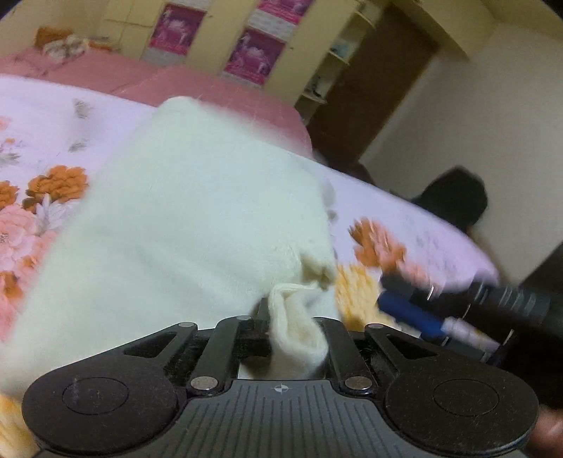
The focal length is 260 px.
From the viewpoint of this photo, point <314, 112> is 2.57 m away.
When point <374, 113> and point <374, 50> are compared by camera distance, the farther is point <374, 113>.
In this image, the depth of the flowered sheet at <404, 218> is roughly 0.40 m.
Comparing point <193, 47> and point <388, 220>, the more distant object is point <193, 47>.
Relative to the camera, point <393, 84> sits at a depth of 2.35 m.
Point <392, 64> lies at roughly 2.16 m from the camera.
